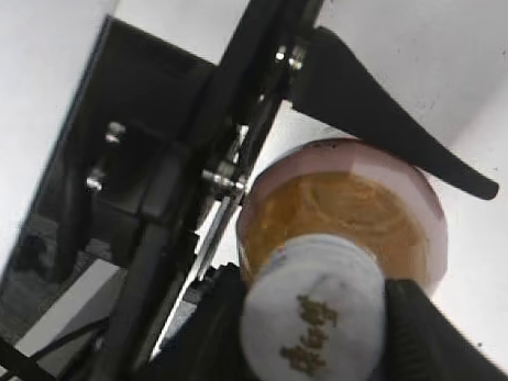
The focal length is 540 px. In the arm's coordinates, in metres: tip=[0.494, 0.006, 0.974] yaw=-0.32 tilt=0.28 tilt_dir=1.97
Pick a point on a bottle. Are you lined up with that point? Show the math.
Bottle: pixel (340, 217)
Where the gripper would land: (317, 321)
Gap right in the image ≈ 0.002 m
Gap up in the image ≈ 0.019 m
Image right, in the arm's axes = (cos(yaw), sin(yaw)) = (cos(-0.32), sin(-0.32)) = (0.949, -0.315)
Image up, in the arm's axes = (-sin(yaw), cos(yaw)) = (0.315, 0.949)
Move = gap right × image right + gap up × image up = 0.002 × (0.949, -0.315) + 0.019 × (0.315, 0.949) = (0.008, 0.017) m
Target = tip + move = (0.494, 0.006) + (0.008, 0.017) = (0.502, 0.023) m
Distance to move = √(0.008² + 0.017²) = 0.019 m
Lined up (within 0.02 m)? 0.019 < 0.02, so yes
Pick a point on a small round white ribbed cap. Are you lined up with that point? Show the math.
Small round white ribbed cap: pixel (313, 316)
Where the gripper would land: (317, 321)
Gap right in the image ≈ 0.003 m
Gap up in the image ≈ 0.008 m
Image right, in the arm's axes = (cos(yaw), sin(yaw)) = (cos(-0.32), sin(-0.32)) = (0.949, -0.315)
Image up, in the arm's axes = (-sin(yaw), cos(yaw)) = (0.315, 0.949)
Move = gap right × image right + gap up × image up = 0.003 × (0.949, -0.315) + 0.008 × (0.315, 0.949) = (0.005, 0.007) m
Target = tip + move = (0.494, 0.006) + (0.005, 0.007) = (0.499, 0.013) m
Distance to move = √(0.005² + 0.007²) = 0.009 m
Lined up (within 0.02 m)? 0.009 < 0.02, so yes
